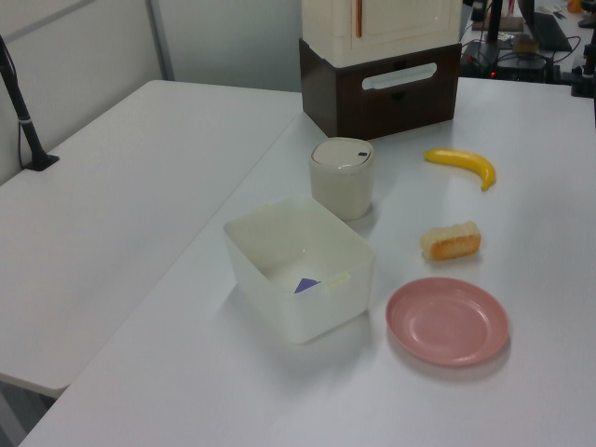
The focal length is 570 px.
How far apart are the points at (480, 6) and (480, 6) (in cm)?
0.2
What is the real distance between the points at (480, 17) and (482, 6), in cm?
2.0
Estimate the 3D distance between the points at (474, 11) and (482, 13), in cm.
1.6
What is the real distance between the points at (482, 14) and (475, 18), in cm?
1.4
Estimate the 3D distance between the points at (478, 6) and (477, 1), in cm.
1.0
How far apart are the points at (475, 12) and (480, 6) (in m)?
0.01
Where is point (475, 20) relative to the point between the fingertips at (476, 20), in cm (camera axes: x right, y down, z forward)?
-0.4, 0.2, -0.6
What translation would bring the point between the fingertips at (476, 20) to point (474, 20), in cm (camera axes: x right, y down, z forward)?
-0.5, 0.2, -0.5
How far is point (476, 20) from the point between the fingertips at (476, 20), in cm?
0.8
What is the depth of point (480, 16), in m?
1.04
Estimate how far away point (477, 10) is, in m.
1.04
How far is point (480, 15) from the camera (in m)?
1.04
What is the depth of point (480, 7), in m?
1.03
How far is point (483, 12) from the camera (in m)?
1.04
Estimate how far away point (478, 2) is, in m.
1.03
